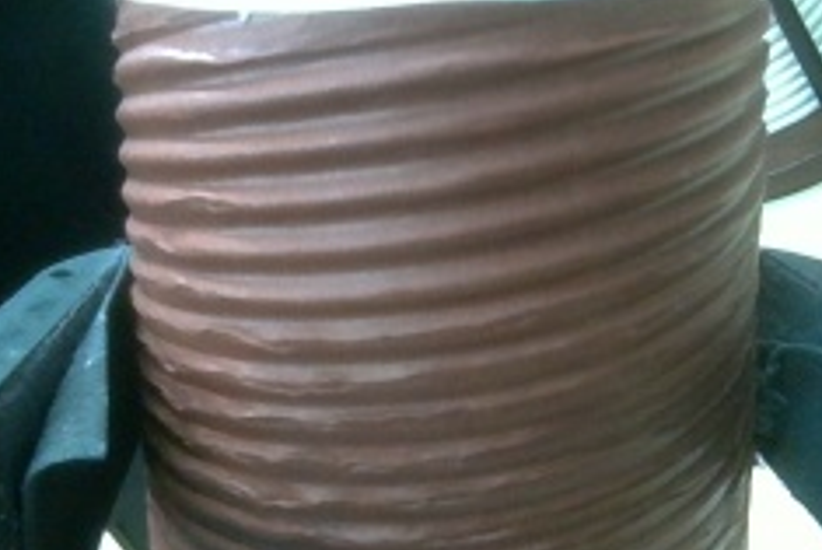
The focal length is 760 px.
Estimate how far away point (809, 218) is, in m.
0.242
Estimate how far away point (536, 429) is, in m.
0.065
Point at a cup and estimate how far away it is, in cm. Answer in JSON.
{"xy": [435, 303], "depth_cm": 6.1}
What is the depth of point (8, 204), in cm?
140.5
